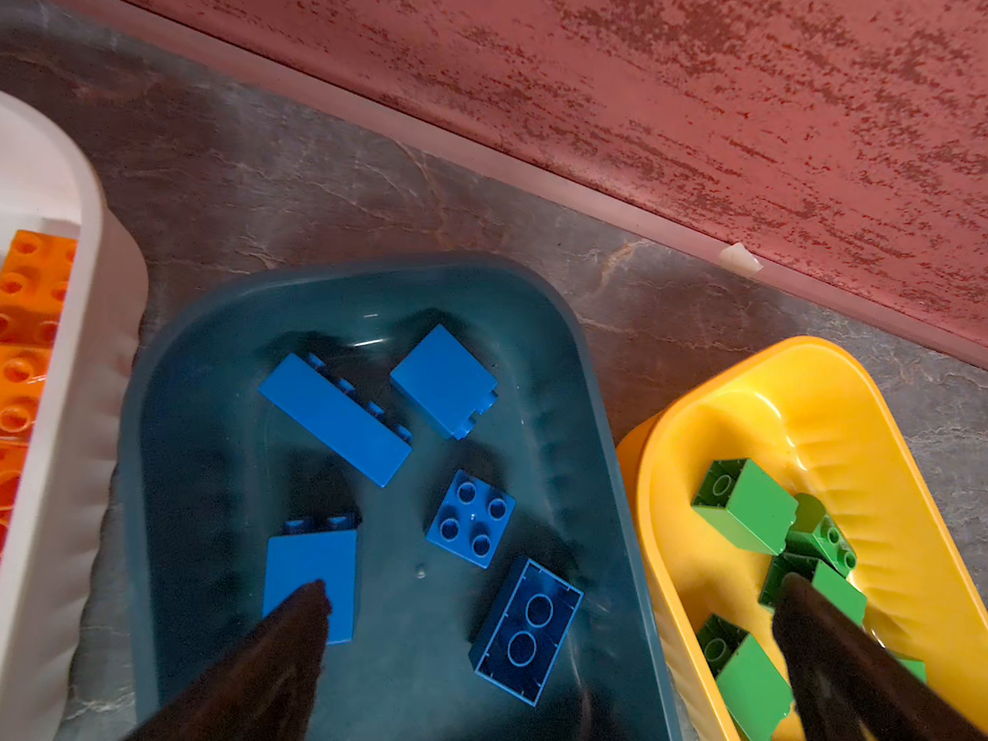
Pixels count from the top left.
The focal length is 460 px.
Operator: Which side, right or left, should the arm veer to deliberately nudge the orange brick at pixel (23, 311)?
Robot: left
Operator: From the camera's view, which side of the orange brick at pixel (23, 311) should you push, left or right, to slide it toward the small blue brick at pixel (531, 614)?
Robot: left
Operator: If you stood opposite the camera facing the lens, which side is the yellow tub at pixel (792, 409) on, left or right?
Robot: left
